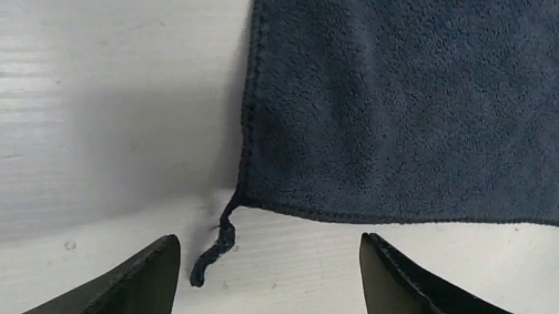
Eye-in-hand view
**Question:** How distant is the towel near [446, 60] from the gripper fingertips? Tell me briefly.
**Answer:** Something like 10.1 cm.

